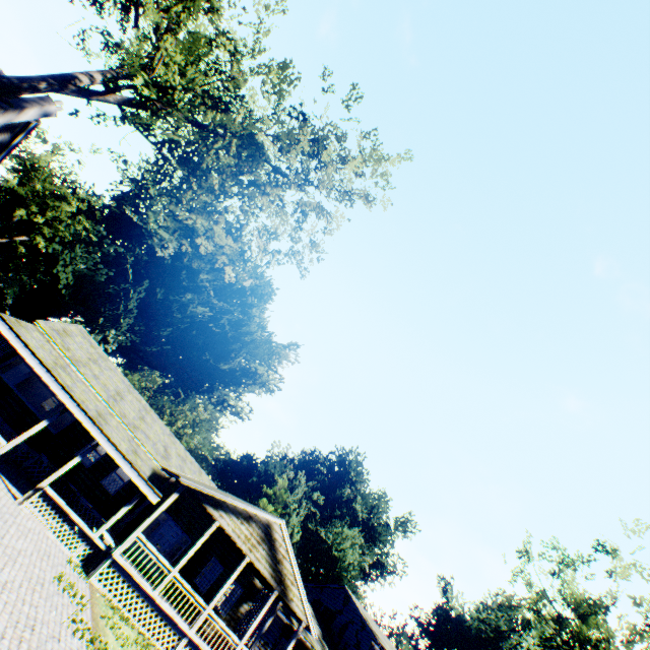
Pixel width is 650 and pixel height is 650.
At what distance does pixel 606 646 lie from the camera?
20969 millimetres

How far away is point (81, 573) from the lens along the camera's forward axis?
490 inches

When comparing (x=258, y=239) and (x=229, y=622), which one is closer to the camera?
(x=229, y=622)

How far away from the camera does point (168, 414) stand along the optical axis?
71250 mm

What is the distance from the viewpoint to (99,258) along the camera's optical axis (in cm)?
3869

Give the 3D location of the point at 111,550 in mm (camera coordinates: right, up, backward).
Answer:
(-8839, -9343, -13438)

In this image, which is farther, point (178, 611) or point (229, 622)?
point (229, 622)

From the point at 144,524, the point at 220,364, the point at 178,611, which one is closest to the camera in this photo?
the point at 144,524

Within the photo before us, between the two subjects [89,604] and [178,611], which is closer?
[89,604]

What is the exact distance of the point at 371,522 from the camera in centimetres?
4972

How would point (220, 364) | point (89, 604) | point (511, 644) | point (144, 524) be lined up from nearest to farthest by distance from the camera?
1. point (89, 604)
2. point (144, 524)
3. point (220, 364)
4. point (511, 644)

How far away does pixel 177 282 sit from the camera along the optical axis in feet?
146

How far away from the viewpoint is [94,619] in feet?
34.2

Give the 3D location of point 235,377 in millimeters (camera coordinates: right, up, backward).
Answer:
(-13137, -7645, -47500)

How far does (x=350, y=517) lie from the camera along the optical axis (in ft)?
161

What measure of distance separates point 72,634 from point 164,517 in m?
21.4

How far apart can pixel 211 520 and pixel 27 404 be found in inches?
429

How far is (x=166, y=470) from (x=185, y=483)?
8.41ft

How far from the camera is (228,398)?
49.5m

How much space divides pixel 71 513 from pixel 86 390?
19.1 feet

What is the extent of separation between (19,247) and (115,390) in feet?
89.1

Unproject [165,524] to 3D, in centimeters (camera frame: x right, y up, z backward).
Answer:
(-877, -1095, -1783)

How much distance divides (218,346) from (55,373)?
40.0m
